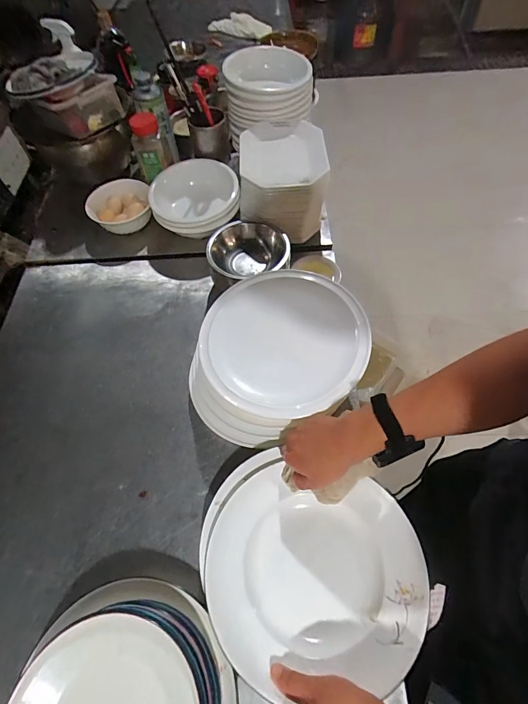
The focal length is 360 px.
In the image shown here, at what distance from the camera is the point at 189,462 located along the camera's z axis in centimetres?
68.7

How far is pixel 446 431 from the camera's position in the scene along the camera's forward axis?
16.94 inches

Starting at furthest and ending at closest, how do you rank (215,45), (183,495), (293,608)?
(215,45), (183,495), (293,608)

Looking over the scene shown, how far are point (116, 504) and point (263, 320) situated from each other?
431 mm

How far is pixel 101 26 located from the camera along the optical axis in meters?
1.039

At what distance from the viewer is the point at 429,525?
78.3 cm

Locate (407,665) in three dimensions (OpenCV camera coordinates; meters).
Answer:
(0.172, 0.376, 0.432)

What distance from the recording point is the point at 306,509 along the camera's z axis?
0.570 m

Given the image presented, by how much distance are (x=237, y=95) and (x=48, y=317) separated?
73.1 centimetres

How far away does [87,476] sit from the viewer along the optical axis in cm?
68.9

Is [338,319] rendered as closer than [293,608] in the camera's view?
No

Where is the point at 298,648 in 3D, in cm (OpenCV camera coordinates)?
(4.5, 38.4, 46.7)

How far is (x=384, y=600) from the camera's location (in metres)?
0.490

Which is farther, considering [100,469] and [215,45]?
[215,45]

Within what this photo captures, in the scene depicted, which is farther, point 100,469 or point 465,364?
point 100,469

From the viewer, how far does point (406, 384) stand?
1.570m

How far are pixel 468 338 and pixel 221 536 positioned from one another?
163.7 cm

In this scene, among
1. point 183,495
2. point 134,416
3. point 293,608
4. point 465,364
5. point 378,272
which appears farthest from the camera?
point 378,272

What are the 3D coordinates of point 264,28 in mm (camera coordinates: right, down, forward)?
(1, -1463, 1628)

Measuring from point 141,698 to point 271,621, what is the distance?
0.577 feet

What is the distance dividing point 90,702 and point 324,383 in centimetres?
50.7

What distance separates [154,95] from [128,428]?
0.855 meters

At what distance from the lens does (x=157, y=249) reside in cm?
103.7
